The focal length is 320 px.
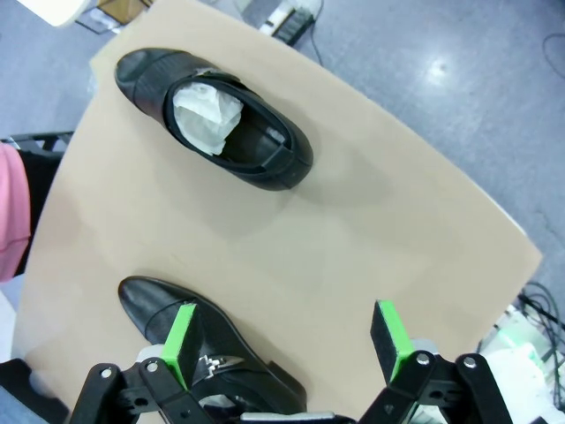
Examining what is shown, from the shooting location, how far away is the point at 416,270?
324 millimetres

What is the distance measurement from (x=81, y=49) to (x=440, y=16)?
1789 millimetres

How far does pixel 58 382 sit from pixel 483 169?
57.47 inches

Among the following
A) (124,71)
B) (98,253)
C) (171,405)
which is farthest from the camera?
(98,253)

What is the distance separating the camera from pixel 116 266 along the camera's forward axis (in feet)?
1.28

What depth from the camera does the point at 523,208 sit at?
3.459 feet

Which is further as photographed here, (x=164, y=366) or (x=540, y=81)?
(x=540, y=81)

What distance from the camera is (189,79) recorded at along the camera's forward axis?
0.25 meters

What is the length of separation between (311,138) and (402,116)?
3.130 ft

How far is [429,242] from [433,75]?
104.7 centimetres

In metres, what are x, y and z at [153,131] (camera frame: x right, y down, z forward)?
(-0.158, -0.107, 0.360)

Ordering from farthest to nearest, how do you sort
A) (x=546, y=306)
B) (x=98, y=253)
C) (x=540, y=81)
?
1. (x=546, y=306)
2. (x=540, y=81)
3. (x=98, y=253)

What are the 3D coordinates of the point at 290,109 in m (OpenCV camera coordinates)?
(0.008, -0.117, 0.329)

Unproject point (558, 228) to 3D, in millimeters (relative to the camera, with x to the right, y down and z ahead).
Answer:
(1199, 42, 1023)

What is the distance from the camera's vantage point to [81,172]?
15.18 inches

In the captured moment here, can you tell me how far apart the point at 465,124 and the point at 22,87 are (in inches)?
97.43

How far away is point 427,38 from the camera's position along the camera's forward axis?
41.45 inches

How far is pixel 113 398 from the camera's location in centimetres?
7.9

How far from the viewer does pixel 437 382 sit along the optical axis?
0.272ft

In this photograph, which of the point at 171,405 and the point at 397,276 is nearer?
the point at 171,405

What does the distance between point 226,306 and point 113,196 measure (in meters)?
0.20

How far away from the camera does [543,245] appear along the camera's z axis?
1.05m

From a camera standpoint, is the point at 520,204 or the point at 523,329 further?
the point at 520,204
